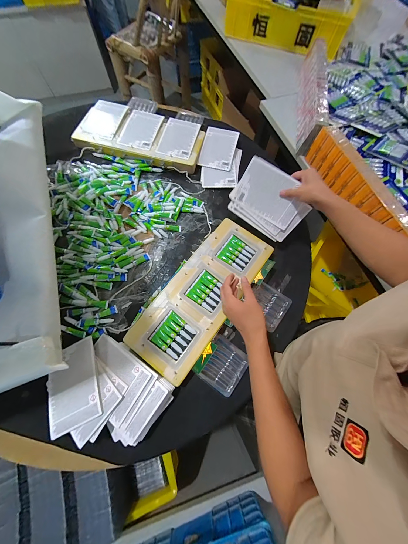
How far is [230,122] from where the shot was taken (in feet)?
4.419

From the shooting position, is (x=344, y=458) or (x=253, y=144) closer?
(x=344, y=458)

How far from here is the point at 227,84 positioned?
4.580 feet

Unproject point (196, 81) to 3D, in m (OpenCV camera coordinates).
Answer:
(-0.077, -1.903, 2.003)

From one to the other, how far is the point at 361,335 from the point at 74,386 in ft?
1.749

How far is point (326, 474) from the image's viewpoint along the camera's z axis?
19.1cm

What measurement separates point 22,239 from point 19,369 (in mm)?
241

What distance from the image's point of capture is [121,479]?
56.0 cm

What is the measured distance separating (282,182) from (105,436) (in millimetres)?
706

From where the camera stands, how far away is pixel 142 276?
0.565 m

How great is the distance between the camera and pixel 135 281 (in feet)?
1.835

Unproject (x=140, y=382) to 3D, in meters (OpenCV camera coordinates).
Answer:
(-0.133, 0.232, 0.432)

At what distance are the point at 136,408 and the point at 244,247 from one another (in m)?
0.453

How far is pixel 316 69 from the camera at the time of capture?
0.724 m

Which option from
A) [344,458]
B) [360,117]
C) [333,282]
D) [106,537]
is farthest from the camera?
[333,282]

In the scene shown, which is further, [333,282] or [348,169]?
[333,282]

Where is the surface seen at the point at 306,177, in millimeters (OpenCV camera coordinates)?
(233, -216, 456)

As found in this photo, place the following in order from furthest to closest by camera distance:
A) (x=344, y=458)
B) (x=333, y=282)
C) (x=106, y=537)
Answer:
(x=333, y=282) → (x=106, y=537) → (x=344, y=458)

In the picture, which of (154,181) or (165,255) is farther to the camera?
(154,181)

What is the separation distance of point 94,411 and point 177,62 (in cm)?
214.9

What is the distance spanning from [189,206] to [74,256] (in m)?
0.358

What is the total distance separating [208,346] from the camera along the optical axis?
476 millimetres

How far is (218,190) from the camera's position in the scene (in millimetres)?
671
